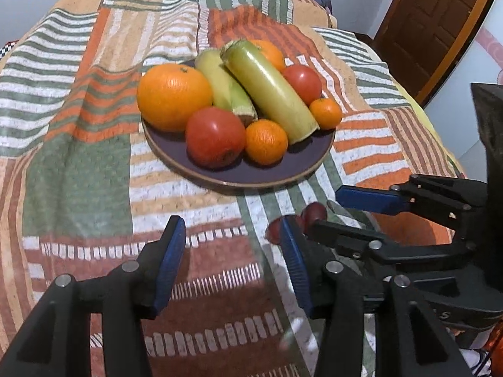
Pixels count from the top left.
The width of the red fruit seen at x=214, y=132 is 4.4cm.
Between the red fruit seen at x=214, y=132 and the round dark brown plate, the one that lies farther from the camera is the round dark brown plate.
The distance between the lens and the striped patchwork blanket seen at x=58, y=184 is 15.9cm.
